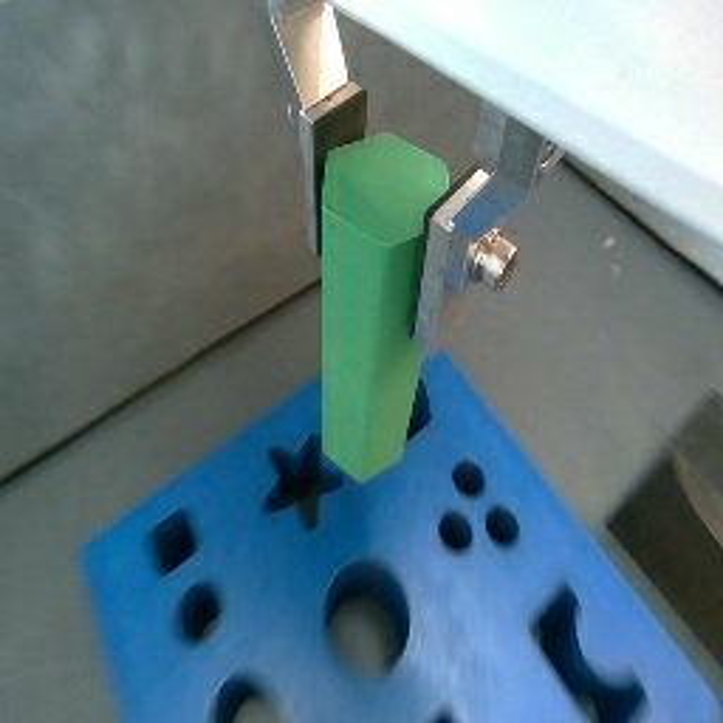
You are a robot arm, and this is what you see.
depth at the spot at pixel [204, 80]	33 centimetres
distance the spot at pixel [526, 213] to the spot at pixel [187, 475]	37 centimetres
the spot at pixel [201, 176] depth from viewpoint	33 centimetres
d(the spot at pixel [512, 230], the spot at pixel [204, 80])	29 centimetres
